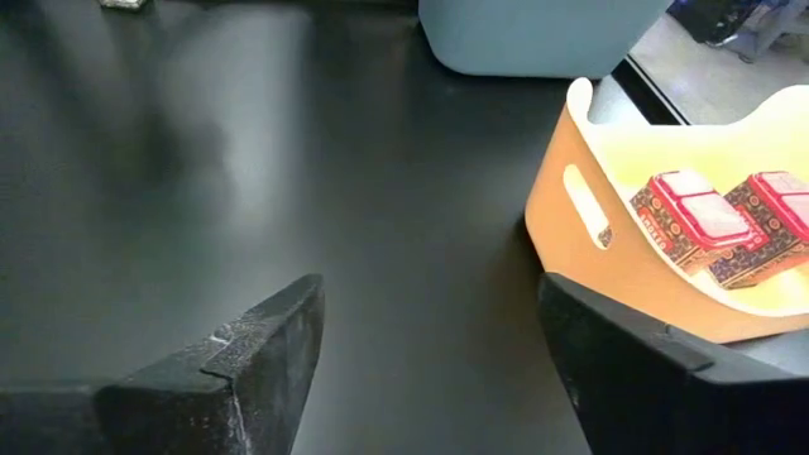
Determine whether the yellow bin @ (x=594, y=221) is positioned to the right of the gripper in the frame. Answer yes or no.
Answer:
Yes.
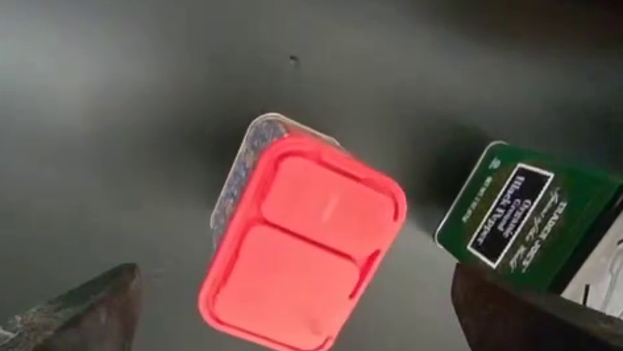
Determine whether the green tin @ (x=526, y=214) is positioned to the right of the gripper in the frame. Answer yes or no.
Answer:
Yes.
